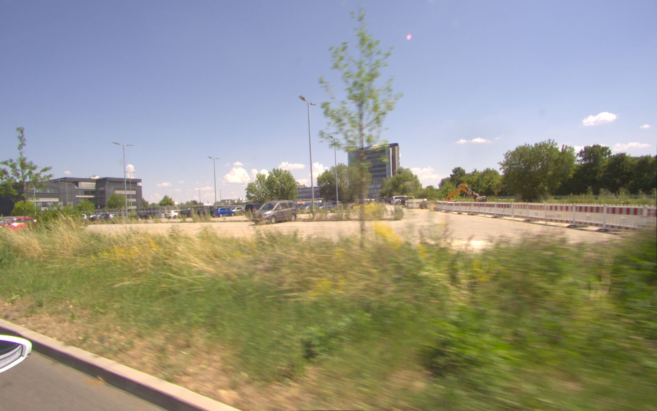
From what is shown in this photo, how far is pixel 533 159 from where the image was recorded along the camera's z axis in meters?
39.8

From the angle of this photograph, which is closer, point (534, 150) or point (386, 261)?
point (386, 261)

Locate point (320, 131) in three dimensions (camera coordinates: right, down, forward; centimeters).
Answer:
(-15, -134, 583)

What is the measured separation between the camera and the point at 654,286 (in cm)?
331

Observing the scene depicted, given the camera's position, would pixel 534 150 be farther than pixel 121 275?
Yes

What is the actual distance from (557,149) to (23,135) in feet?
157

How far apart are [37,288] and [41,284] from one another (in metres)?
0.43

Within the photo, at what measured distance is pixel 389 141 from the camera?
5.96 metres

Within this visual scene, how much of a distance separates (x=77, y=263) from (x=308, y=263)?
19.9 ft

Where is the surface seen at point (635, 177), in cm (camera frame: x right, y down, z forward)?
(5482, -587, 6008)

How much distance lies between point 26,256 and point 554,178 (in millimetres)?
45494

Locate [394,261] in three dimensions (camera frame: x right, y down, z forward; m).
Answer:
(0.91, 0.66, 4.66)

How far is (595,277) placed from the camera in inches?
160

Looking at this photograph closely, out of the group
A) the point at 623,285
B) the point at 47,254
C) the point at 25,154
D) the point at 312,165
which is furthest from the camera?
the point at 312,165

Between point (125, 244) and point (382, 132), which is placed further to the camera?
point (125, 244)

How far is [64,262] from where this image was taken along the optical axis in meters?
7.68

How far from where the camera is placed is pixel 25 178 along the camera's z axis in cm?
1365

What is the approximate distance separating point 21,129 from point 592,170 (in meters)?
83.5

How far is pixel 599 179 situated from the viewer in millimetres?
63571

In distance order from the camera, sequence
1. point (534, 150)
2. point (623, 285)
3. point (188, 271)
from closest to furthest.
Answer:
point (623, 285) → point (188, 271) → point (534, 150)

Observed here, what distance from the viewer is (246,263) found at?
6.39 m

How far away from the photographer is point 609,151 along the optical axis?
6723cm

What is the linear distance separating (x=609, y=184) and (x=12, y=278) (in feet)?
268
